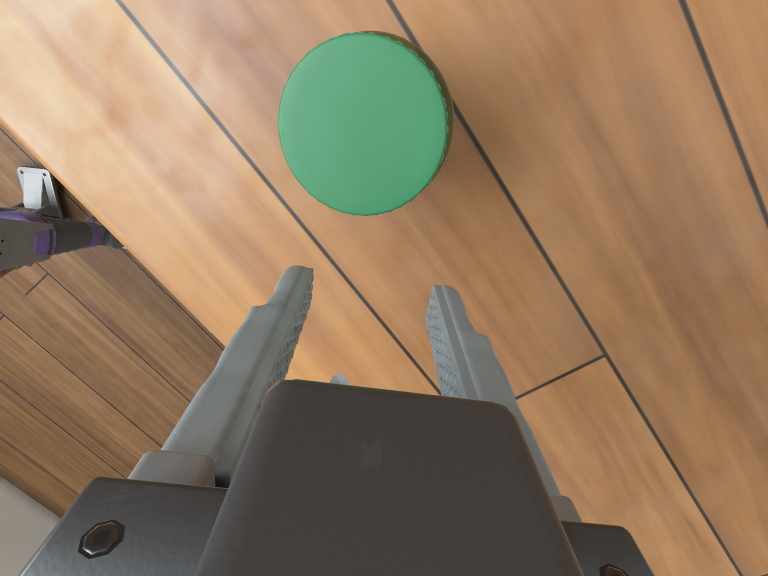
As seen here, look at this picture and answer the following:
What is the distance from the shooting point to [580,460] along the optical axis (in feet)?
0.925

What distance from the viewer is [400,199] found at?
0.135 m

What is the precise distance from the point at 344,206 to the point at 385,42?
50mm

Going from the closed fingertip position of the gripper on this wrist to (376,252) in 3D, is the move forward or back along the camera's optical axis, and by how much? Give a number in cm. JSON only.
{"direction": "forward", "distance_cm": 6.0}

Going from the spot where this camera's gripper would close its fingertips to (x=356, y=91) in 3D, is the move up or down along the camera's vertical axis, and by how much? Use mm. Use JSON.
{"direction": "up", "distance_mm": 62}

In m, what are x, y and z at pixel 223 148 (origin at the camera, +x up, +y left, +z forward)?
(0.073, 0.084, 0.211)

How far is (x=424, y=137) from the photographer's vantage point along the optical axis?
12.7 centimetres

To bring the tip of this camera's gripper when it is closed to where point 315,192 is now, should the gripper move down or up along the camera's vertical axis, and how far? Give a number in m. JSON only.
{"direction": "up", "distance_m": 0.035}

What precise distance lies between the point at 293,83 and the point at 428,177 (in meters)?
0.051

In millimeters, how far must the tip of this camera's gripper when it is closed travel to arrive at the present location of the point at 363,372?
109

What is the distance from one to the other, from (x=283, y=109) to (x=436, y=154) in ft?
0.165

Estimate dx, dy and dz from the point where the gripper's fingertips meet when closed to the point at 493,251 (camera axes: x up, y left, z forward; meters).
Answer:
(0.023, -0.066, 0.055)

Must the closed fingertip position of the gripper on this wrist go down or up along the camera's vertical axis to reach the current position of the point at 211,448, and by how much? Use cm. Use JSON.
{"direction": "down", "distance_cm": 2.8}

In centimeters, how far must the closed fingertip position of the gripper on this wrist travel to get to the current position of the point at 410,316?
8.0

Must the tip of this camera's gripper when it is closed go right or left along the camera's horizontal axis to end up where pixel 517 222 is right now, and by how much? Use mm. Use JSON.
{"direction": "right", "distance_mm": 77}

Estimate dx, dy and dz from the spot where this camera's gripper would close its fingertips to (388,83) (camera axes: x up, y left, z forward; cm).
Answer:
(6.4, -0.7, -4.7)

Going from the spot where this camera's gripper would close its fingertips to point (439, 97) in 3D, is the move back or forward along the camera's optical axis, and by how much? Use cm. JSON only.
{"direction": "back", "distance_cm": 4.7}

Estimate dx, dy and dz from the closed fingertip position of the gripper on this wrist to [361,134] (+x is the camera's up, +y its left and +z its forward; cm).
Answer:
(5.1, 0.2, -4.1)

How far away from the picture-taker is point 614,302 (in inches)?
9.11

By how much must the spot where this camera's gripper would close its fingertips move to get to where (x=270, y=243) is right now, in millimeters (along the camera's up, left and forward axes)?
(28, 60, 62)
